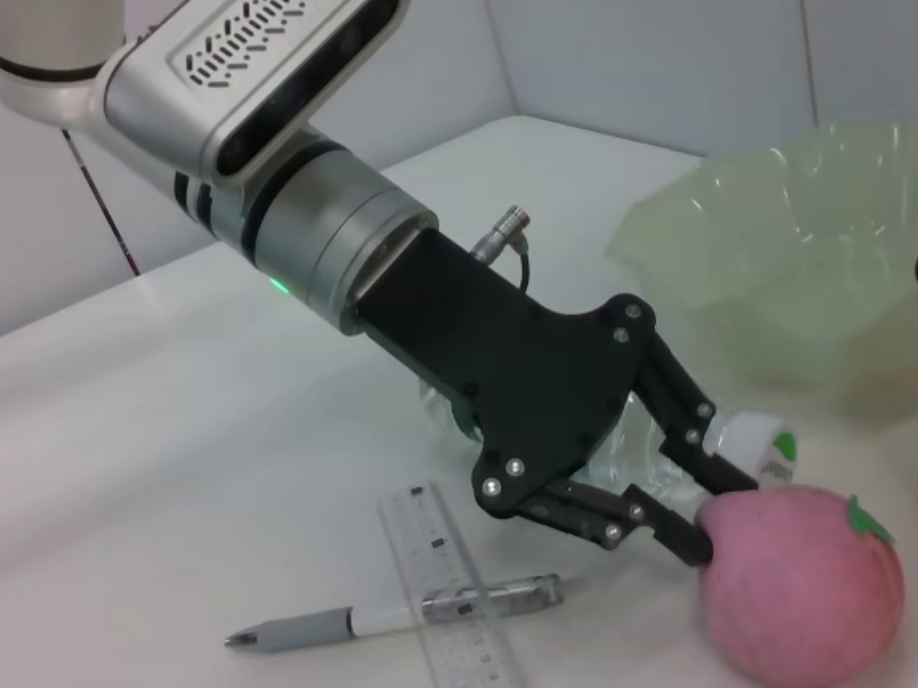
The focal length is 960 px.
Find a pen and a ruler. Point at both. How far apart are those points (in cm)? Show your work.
Pen: pixel (535, 593), depth ≈ 37.3 cm
Ruler: pixel (468, 652), depth ≈ 35.3 cm
Difference in the image plane ≈ 3.0 cm
Depth difference = 37.3 - 35.3 = 2.0 cm
Total distance = √(difference in the image plane² + depth difference²) = √(3.0² + 2.0²) = 3.6 cm
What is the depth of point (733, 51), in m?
0.643
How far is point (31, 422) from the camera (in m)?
0.643
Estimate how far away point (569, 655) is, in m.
0.352
